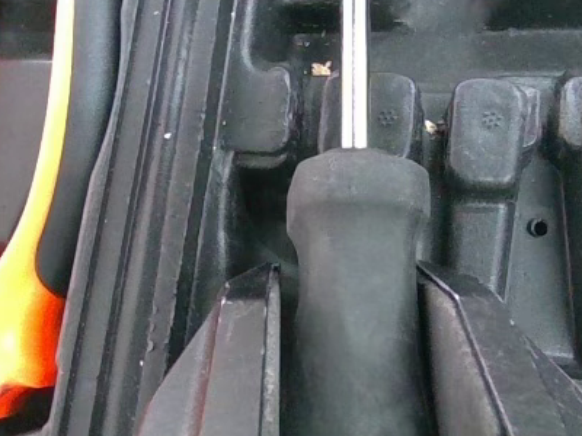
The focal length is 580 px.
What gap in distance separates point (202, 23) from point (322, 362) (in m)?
0.070

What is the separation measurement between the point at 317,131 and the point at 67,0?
0.059 metres

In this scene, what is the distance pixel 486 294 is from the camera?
80 millimetres

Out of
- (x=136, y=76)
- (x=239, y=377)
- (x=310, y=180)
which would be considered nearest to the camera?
(x=239, y=377)

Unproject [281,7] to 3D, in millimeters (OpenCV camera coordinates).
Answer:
(-2, -43, 120)

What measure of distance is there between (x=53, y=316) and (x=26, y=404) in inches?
0.70

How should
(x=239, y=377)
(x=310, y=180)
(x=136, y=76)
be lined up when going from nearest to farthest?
1. (x=239, y=377)
2. (x=310, y=180)
3. (x=136, y=76)

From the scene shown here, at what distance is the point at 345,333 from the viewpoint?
77 millimetres

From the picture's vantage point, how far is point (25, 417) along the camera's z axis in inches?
4.15

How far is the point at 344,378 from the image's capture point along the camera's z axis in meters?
0.075

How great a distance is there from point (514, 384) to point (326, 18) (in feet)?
0.277

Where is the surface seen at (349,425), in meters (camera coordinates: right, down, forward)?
(0.008, 0.027, 0.072)

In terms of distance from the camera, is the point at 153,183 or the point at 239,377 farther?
the point at 153,183

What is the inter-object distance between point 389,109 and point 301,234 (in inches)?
1.31

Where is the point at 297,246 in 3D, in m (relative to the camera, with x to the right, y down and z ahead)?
(0.001, 0.004, 0.088)

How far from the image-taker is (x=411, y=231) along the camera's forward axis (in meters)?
0.084

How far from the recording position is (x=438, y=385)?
76 millimetres

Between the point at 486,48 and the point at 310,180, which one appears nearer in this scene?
the point at 310,180

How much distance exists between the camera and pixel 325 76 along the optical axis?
116 millimetres

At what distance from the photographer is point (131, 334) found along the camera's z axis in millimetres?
97

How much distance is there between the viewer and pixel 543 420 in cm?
5.9

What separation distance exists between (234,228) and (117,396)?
36mm

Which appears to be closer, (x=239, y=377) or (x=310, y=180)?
(x=239, y=377)
